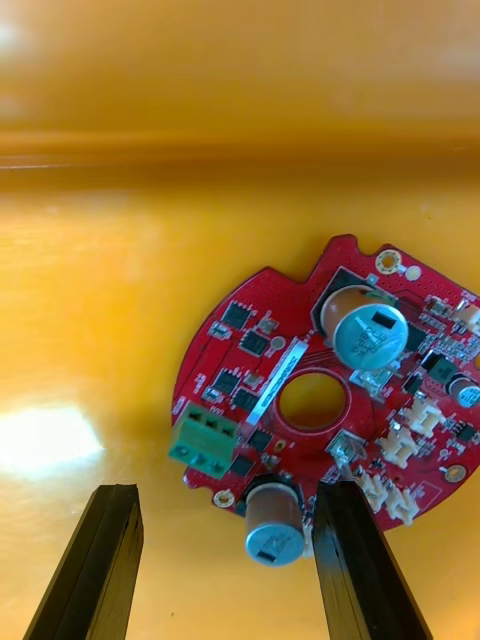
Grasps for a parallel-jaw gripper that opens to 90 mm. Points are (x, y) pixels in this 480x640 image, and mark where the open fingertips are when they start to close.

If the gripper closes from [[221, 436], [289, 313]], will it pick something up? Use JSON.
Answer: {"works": false, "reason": "misses"}

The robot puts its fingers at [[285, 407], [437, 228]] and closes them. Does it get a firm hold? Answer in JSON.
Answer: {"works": true}

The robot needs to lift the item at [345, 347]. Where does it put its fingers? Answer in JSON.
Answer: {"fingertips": [[302, 378], [418, 262]]}

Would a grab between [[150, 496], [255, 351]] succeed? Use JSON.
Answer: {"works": true}

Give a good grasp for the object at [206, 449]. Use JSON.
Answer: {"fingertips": [[182, 476], [229, 383]]}

